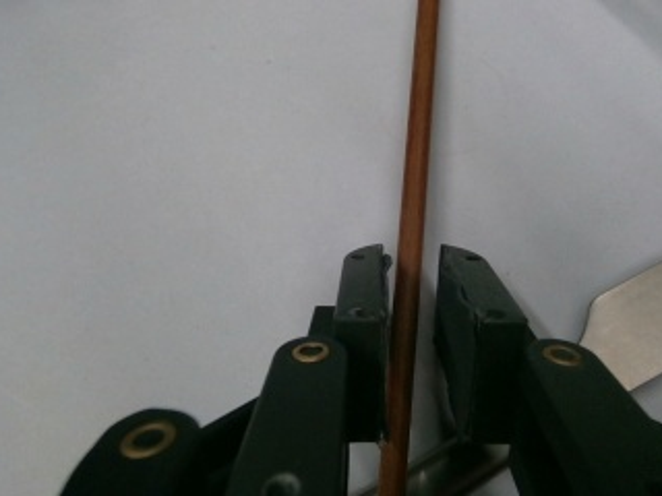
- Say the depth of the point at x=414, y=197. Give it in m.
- Estimated at 0.118m.
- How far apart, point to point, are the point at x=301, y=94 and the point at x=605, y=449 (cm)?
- Around 12.6cm, point to point.
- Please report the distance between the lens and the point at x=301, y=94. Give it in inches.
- It's about 5.6in away.
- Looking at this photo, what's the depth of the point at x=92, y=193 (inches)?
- Close to 5.7in.
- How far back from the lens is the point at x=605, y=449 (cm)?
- 4.7cm from the camera.
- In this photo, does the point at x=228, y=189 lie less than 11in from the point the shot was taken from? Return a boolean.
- True
